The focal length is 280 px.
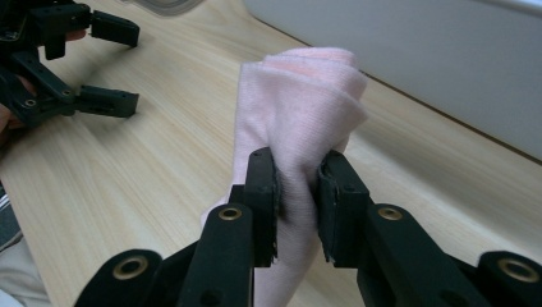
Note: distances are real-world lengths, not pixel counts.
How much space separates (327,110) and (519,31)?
8.2 cm

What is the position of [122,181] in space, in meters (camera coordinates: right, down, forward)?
(-0.109, 0.020, 0.204)

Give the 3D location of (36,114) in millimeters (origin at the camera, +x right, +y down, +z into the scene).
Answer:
(-157, -26, 185)

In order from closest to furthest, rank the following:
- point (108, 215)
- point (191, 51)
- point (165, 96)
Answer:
point (108, 215), point (165, 96), point (191, 51)

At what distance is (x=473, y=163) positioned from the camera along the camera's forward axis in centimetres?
14.9

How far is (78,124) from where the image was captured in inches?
9.70

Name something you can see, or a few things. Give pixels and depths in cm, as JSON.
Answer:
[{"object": "pinched cloth", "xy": [301, 109], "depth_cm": 8.3}]

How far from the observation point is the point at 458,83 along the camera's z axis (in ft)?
0.454

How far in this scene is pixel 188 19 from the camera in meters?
0.283

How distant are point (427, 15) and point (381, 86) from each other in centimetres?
6.8

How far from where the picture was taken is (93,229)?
0.189 meters

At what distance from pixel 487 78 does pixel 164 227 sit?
0.191 meters

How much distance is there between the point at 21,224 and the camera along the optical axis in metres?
0.207

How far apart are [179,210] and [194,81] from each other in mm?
113

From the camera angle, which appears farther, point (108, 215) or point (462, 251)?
point (108, 215)

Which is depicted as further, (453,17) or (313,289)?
(313,289)

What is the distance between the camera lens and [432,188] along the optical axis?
5.83 inches

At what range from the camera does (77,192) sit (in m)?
0.209
